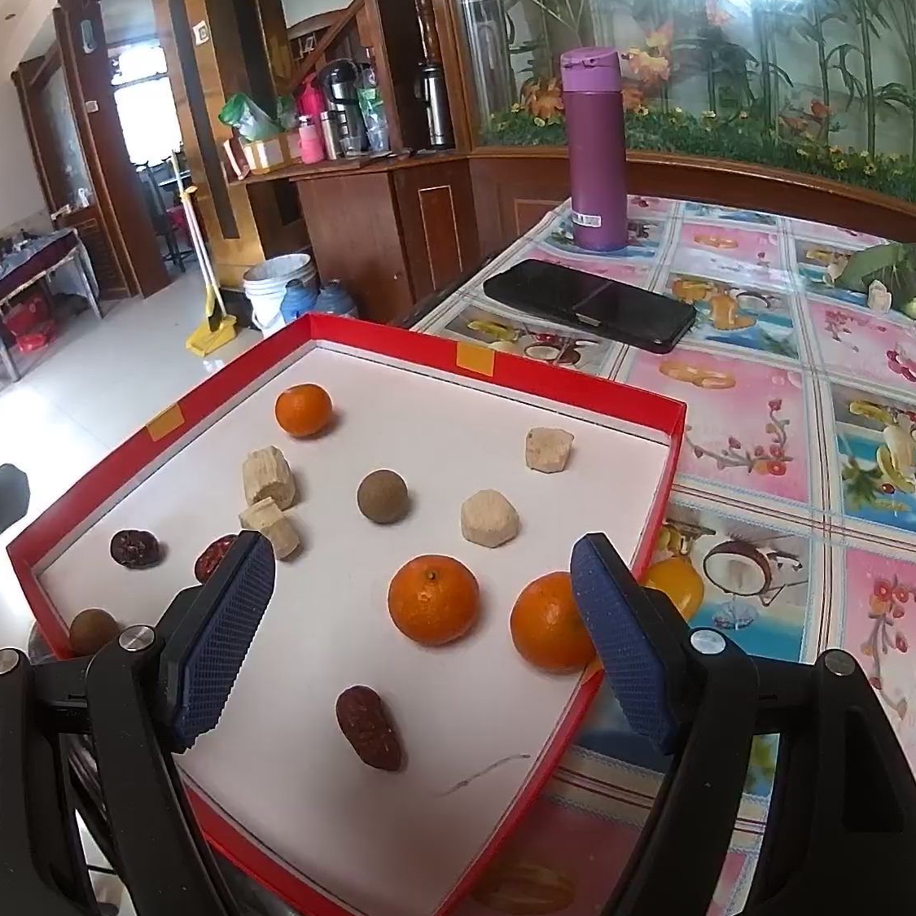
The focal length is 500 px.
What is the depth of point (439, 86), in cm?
134.3
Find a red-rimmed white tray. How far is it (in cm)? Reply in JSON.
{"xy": [396, 412], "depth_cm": 28.7}
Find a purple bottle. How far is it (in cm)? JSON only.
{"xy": [590, 71], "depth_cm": 38.3}
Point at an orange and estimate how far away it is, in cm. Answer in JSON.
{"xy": [431, 593], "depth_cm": 16.0}
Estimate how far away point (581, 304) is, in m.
0.364
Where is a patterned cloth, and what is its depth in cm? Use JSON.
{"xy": [808, 508], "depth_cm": 19.0}
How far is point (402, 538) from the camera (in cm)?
21.4
